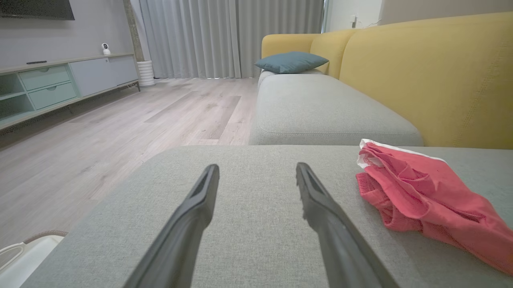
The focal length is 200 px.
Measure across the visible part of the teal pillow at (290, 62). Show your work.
Physical size ≈ 62.6 cm
Endpoints: (256, 62), (326, 62)
Size in pixels = 326 - 256 = 70 px
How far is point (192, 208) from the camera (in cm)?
7.5
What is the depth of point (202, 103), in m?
2.150
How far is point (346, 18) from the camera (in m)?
2.144
